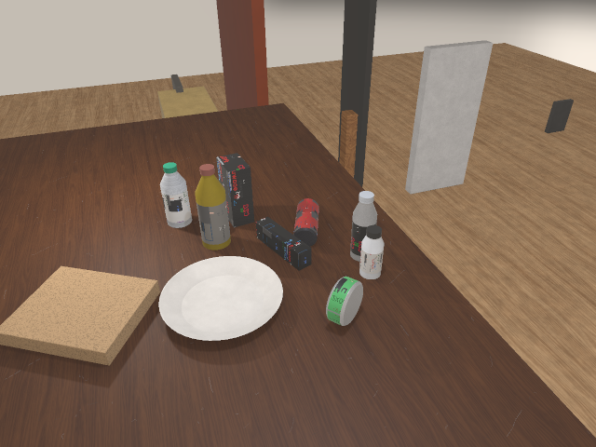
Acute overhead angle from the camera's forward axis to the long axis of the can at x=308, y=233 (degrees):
4
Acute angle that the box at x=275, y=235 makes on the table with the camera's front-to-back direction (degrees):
38
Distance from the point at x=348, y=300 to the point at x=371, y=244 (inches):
6.0
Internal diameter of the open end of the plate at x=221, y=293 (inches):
9.0
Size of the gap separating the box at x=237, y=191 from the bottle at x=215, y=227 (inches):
1.3
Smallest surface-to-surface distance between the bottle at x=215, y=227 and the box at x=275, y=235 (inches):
2.4
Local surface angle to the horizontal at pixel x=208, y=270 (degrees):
29
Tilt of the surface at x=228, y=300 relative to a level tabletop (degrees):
0
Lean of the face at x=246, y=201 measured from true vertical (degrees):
0
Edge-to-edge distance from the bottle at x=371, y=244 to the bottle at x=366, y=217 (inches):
0.6
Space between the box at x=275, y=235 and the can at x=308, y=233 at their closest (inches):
0.4
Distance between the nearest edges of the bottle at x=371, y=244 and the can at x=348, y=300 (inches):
3.1
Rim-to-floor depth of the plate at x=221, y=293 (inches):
0.8
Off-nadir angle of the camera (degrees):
56
